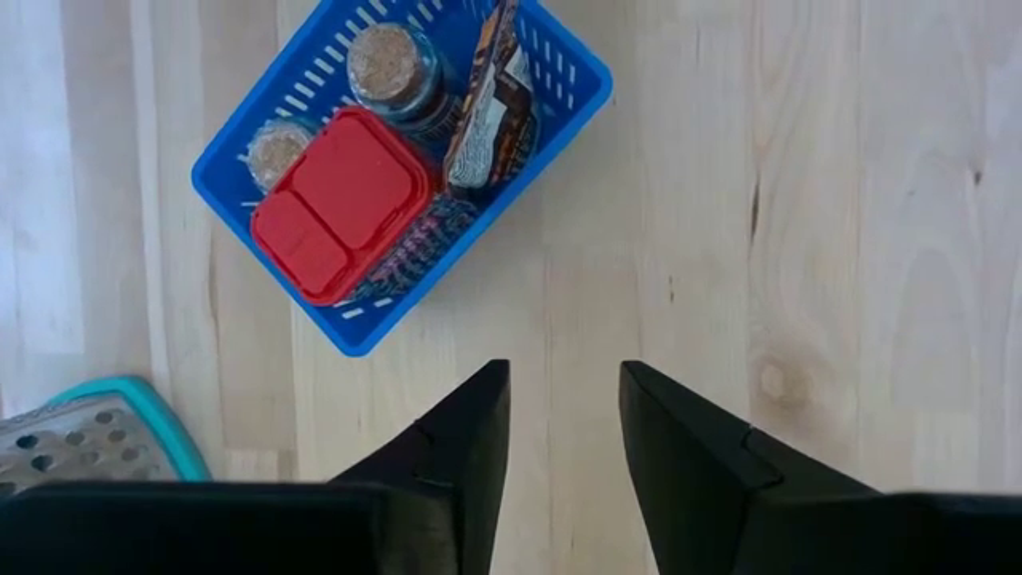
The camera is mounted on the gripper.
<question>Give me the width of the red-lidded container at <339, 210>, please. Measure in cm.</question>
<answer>4.6 cm.</answer>
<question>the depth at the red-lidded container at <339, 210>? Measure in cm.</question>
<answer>18.2 cm.</answer>
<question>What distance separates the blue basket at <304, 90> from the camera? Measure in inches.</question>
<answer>8.9 in.</answer>
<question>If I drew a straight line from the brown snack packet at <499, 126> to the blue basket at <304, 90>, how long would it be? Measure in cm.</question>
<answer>9.2 cm.</answer>
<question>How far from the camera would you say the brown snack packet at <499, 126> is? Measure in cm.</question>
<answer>20.7 cm.</answer>
